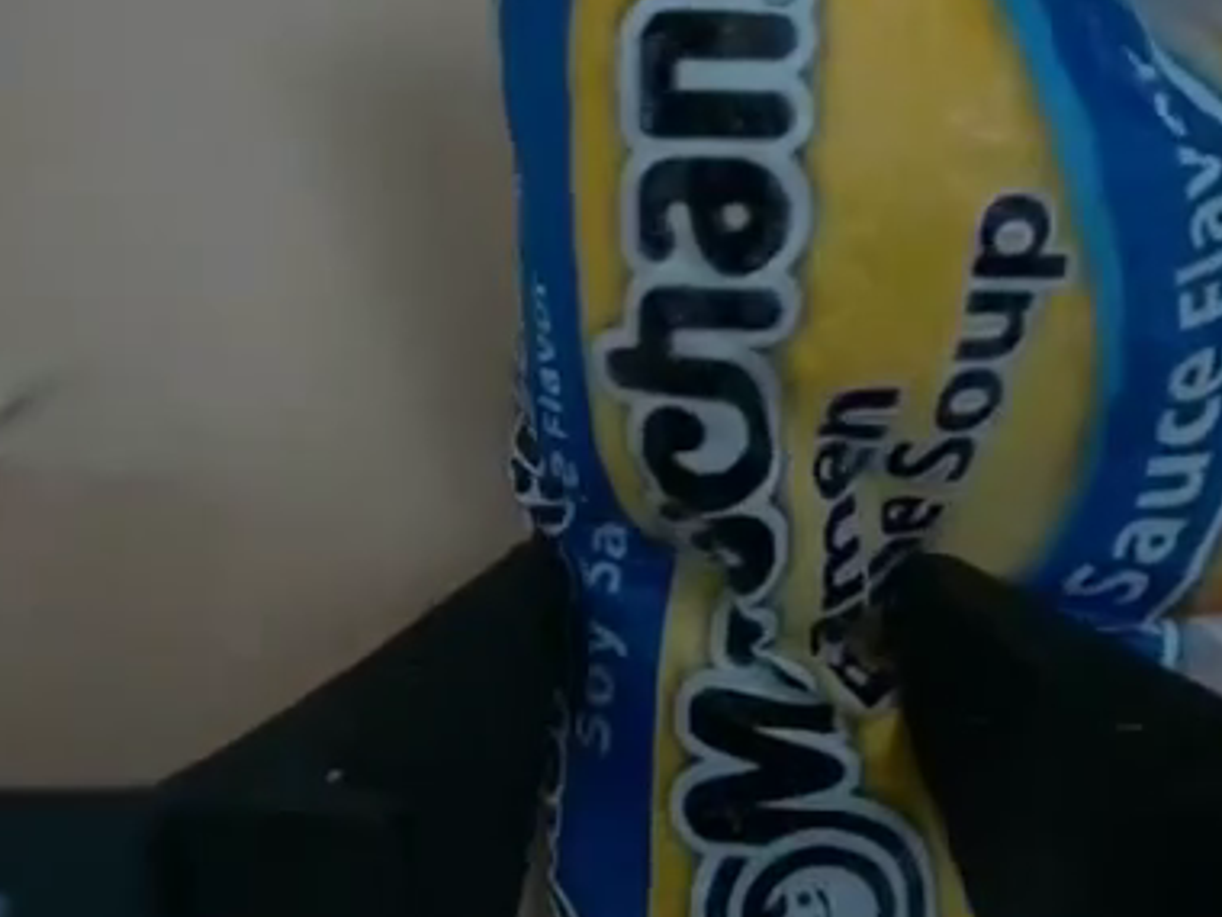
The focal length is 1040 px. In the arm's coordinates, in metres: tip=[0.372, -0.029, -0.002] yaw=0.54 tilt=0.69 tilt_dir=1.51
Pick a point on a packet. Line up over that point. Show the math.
Packet: at (1021, 127)
Where the gripper would land: (743, 603)
Gap right in the image: about 0.004 m
Gap up in the image: about 0.036 m
Image right, in the arm's axes = (cos(yaw), sin(yaw)) = (cos(0.54), sin(0.54)) = (0.858, 0.514)
Image up, in the arm's axes = (-sin(yaw), cos(yaw)) = (-0.514, 0.858)
Move = gap right * image right + gap up * image up = 0.004 * (0.858, 0.514) + 0.036 * (-0.514, 0.858) = (-0.015, 0.033) m
New position = tip + move = (0.372, -0.029) + (-0.015, 0.033) = (0.357, 0.004) m
Length of the move = sqrt((-0.015)^2 + 0.033^2) = 0.036 m
Lined up to begin with (within 0.02 m)? 0.036 >= 0.02, so no
